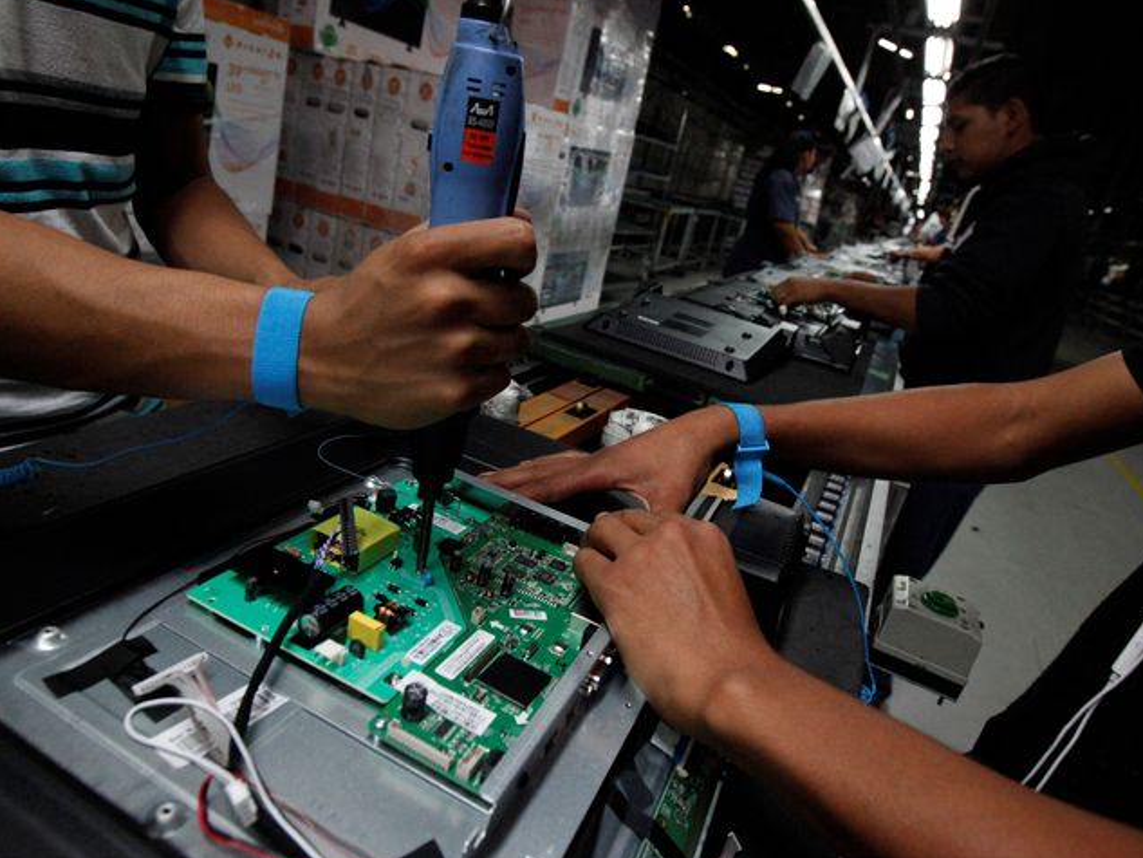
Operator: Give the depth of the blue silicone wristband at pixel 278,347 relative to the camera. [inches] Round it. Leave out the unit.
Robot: 17
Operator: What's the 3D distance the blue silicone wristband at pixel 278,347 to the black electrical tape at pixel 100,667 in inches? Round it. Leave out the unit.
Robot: 7
